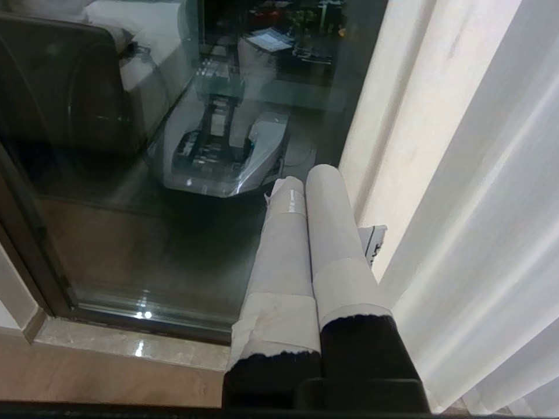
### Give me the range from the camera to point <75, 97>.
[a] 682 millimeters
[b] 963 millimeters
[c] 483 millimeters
a

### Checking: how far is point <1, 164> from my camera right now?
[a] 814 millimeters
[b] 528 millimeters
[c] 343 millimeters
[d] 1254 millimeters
a

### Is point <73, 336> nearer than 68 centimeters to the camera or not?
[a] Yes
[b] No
b

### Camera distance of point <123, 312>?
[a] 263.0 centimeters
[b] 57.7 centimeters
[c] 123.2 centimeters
c

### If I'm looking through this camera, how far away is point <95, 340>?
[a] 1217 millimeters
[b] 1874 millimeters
a

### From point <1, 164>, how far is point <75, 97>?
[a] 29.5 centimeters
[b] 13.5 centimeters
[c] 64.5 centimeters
a

